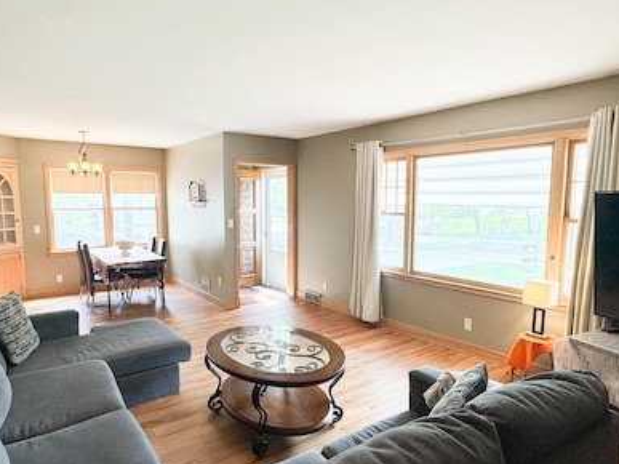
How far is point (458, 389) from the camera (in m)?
1.44
